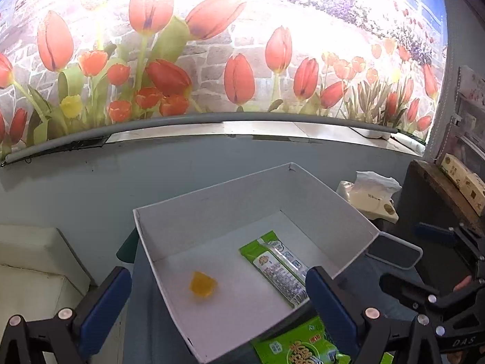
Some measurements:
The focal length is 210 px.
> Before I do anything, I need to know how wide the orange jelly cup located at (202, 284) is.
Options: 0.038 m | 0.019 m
0.038 m
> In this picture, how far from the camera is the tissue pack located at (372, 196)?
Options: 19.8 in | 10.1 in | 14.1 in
14.1 in
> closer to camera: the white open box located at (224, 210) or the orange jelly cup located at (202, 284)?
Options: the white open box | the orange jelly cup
the orange jelly cup
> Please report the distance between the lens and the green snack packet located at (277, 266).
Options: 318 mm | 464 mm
318 mm
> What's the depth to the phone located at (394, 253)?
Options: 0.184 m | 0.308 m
0.308 m
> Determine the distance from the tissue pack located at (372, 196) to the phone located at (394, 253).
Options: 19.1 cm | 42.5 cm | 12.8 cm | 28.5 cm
12.8 cm
